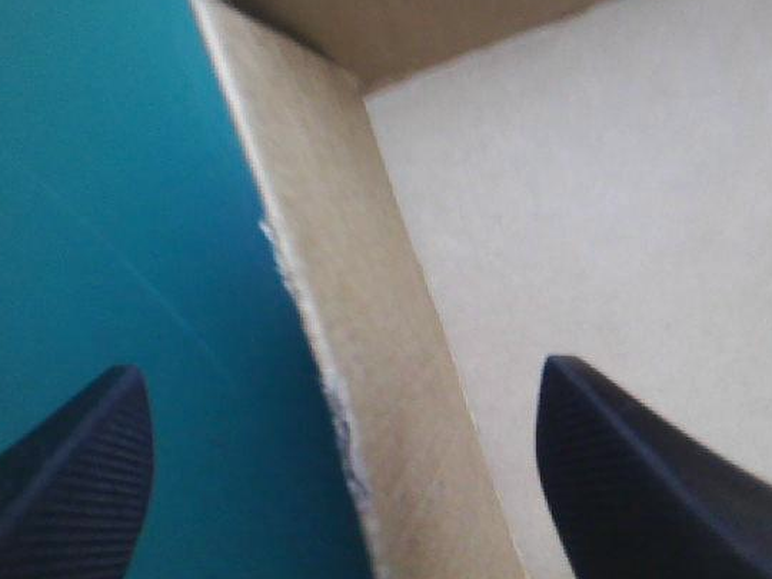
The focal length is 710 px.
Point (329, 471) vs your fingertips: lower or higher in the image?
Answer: Lower.
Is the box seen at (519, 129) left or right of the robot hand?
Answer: Right.
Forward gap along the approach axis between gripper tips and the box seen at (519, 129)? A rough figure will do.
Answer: Approx. 0.12 meters.
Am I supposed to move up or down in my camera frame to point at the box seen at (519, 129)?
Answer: Up.
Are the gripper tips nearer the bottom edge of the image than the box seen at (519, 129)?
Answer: Yes.
